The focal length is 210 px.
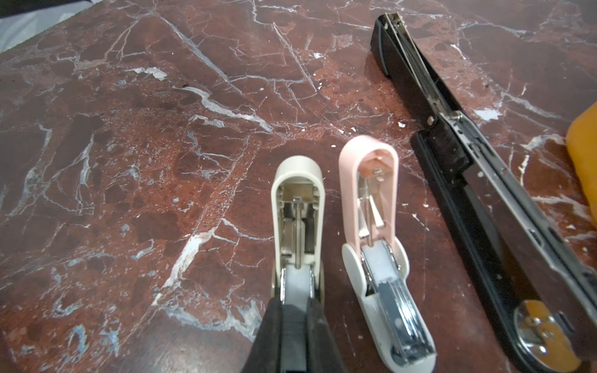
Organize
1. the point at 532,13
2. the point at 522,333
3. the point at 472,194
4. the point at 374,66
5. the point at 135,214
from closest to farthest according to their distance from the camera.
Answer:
the point at 522,333
the point at 472,194
the point at 135,214
the point at 374,66
the point at 532,13

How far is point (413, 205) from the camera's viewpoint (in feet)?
0.49

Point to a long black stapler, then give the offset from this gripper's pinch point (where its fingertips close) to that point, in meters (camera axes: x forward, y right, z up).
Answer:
[468,168], offset (0.040, 0.115, 0.062)

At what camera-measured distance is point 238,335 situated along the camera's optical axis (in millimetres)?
119

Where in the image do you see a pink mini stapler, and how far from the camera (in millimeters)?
(372,200), 110 millimeters

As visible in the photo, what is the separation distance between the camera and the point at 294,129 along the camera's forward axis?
18.9 centimetres

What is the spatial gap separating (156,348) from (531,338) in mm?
198

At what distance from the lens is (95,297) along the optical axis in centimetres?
13.2

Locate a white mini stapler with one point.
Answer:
(297,207)

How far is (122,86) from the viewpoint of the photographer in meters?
0.23

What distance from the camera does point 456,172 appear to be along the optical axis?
0.14 metres

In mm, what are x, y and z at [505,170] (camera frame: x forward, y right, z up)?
(124, 127, 10)

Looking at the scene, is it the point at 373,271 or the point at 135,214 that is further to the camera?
the point at 135,214

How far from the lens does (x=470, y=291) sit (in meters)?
0.12

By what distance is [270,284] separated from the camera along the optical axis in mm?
131

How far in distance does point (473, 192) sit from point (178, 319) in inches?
7.77

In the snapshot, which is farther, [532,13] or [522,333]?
[532,13]

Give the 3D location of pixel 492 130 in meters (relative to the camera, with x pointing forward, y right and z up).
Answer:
(0.179, 0.172, 0.046)

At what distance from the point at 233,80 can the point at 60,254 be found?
19.8 centimetres

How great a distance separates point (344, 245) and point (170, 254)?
11.5 centimetres
